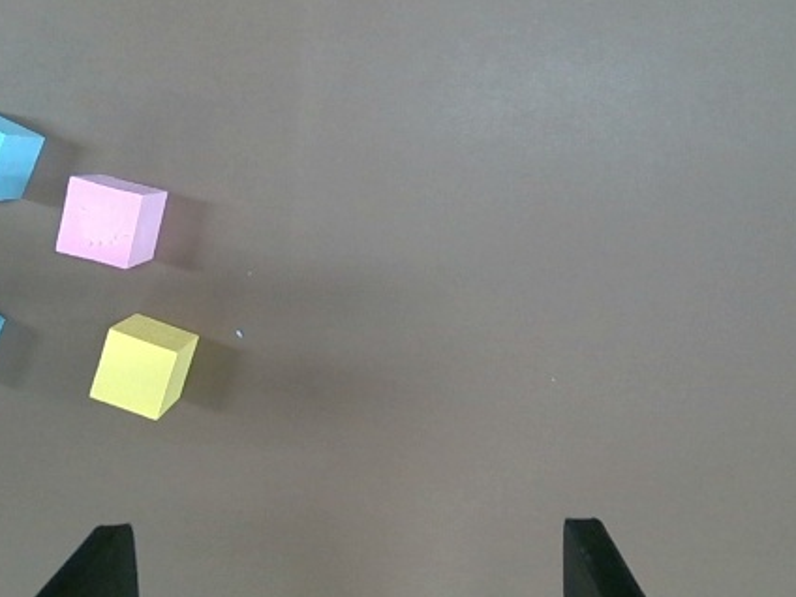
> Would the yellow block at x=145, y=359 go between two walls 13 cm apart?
Yes.
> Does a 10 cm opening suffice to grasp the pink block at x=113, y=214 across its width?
Yes.
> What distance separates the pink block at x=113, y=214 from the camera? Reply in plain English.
From the lens, the pink block at x=113, y=214 is about 57.7 cm away.
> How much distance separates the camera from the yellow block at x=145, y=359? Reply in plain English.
Along the camera's viewing axis, the yellow block at x=145, y=359 is 59.5 cm out.
